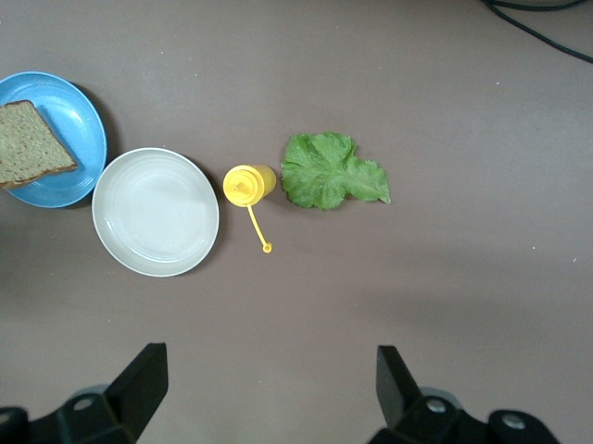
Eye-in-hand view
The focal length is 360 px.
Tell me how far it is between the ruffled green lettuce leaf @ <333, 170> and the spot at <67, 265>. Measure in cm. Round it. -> 47
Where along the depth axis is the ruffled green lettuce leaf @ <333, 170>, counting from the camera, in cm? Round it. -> 52
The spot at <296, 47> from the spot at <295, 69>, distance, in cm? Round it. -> 3
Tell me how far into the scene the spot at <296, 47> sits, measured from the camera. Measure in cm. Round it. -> 50
